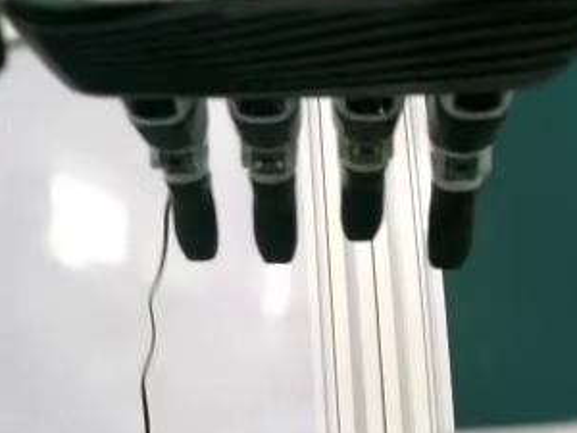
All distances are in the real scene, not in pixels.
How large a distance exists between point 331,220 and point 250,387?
165 mm

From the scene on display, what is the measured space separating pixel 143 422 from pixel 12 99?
1.264 ft

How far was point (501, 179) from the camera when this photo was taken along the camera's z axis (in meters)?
0.60

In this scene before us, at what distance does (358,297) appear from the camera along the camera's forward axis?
0.62 metres

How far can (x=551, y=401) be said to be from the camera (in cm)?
55.0

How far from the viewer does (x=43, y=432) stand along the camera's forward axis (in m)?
0.67

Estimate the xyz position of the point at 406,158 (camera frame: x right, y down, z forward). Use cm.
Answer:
(10.4, -5.2, 63.4)

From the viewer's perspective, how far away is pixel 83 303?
0.69m

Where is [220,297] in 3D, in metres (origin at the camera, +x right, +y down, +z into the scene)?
(-0.063, 0.073, 0.653)

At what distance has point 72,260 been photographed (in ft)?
2.31

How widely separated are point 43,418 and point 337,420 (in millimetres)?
296

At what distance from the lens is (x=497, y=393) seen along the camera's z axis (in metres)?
0.56

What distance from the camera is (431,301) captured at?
0.60 meters

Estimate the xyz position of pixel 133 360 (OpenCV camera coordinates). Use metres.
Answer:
(-0.146, 0.134, 0.662)

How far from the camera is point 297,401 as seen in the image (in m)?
0.61

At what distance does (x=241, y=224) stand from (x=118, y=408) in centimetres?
21.0
